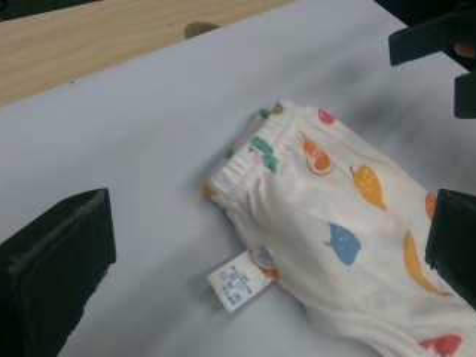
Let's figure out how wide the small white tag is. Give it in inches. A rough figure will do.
about 1 inch
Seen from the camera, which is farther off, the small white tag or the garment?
the garment
